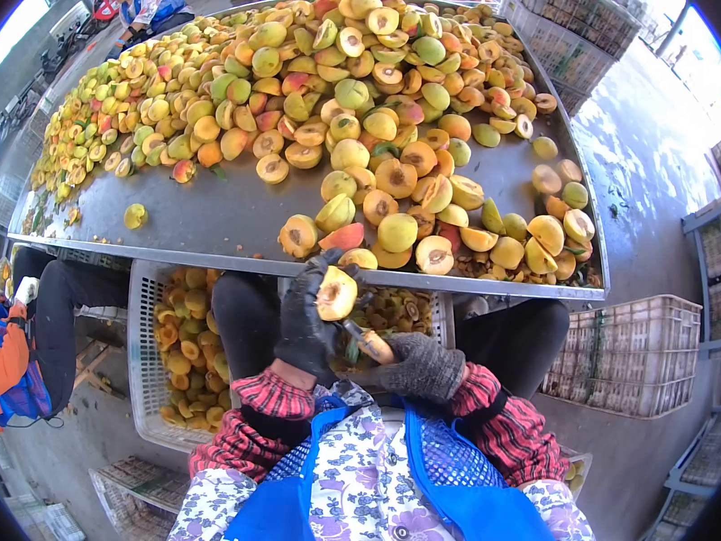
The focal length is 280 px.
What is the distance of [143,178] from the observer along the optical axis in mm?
515

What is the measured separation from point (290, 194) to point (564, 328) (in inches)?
21.64

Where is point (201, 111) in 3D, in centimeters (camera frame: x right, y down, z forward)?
(-34.0, -34.1, 45.3)

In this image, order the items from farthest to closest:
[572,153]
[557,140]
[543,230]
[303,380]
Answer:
1. [557,140]
2. [572,153]
3. [543,230]
4. [303,380]

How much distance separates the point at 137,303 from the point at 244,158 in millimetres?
510

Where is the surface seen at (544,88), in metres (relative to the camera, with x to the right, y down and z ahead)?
(0.546, -0.528, 0.547)

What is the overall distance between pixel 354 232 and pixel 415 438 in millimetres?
288

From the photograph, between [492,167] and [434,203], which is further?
[492,167]

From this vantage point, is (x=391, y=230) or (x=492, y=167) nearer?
(x=391, y=230)

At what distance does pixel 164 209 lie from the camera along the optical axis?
0.485 meters

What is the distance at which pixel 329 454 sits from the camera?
0.740ft

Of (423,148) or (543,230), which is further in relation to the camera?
(423,148)

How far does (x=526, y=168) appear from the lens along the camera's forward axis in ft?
1.661

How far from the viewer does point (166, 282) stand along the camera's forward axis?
2.386ft

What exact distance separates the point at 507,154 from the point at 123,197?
0.940 meters

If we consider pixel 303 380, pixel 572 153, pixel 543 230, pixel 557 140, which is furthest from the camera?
pixel 557 140

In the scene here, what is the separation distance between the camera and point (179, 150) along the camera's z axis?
0.481 m

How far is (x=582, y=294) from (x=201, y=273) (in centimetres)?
84.2

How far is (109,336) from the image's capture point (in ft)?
2.533

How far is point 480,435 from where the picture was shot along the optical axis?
0.275m

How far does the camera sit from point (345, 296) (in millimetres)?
337

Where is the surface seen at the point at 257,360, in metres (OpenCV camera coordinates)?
(-0.156, 0.137, 0.387)

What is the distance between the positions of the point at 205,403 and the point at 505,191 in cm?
87.1
